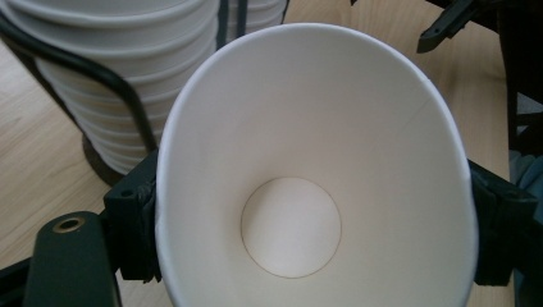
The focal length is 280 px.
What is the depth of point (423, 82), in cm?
8.2
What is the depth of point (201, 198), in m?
0.093
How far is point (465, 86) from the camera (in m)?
0.356
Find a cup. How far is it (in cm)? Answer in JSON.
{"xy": [307, 186], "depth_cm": 16.3}
